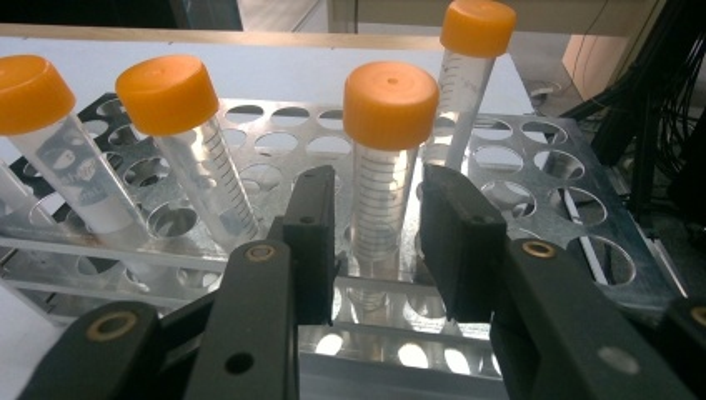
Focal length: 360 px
Q: A horizontal line sweeps up the photo from the bottom edge. Which of the orange-capped tube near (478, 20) or the orange cap near (165, 90) does it touch first?
A: the orange cap
Q: Suppose two grippers wait at opposite side edges of the image. Which one, left or right, has the longer reach to the orange-capped tube?
A: left
Q: Which way does the orange cap near (165, 90) travel if it's shoved outward, away from the photo's middle, right or left?
A: left
Q: Calling sorted(objects, key=lambda o: o.y) on pixel coordinates with y pointing down, which is first, the orange cap near (165, 90) or the orange-capped tube?
A: the orange-capped tube
Q: If you numbered the orange-capped tube and the orange cap near (165, 90) from left to right, which would get number 1: the orange cap near (165, 90) or the orange-capped tube?
A: the orange cap
